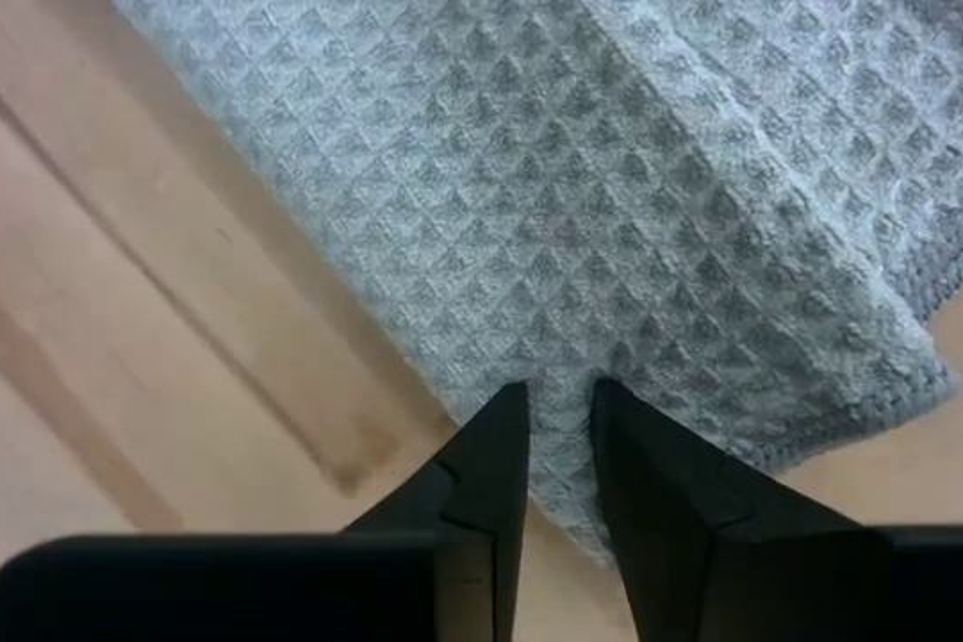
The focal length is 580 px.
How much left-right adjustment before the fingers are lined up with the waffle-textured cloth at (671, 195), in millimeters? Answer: 15 to the right
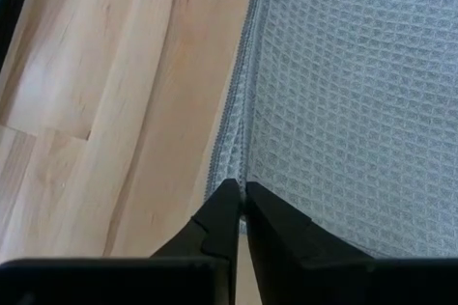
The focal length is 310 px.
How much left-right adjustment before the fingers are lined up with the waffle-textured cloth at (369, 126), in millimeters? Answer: 84 to the right
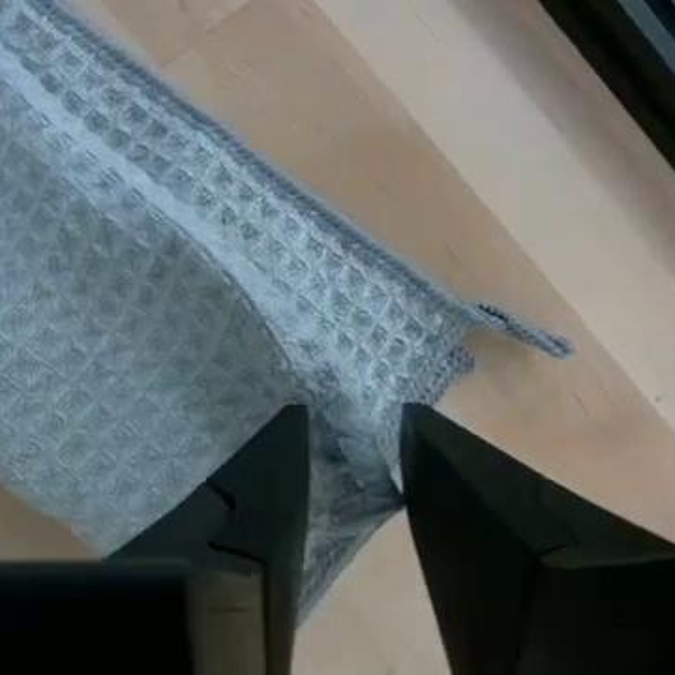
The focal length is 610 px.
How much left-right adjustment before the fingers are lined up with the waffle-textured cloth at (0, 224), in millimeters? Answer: 79 to the left
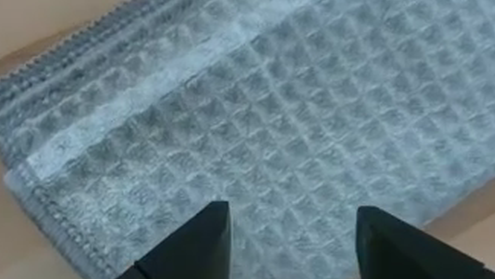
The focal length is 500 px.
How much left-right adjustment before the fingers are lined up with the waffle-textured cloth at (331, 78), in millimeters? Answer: 13 to the right
